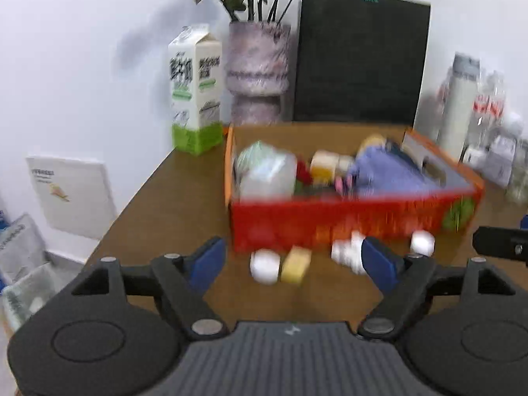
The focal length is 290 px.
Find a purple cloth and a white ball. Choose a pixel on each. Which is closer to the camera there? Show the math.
Purple cloth: at (391, 174), depth ≈ 37.7 cm
White ball: at (264, 266), depth ≈ 27.4 cm
Compare the depths: 27.4 < 37.7
Closer to the camera: white ball
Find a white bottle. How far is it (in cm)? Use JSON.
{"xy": [346, 254], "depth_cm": 29.5}
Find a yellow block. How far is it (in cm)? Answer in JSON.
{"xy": [295, 264], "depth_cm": 28.2}
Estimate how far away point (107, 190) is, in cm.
80.3
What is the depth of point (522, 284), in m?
0.26
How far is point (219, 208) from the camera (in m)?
0.38
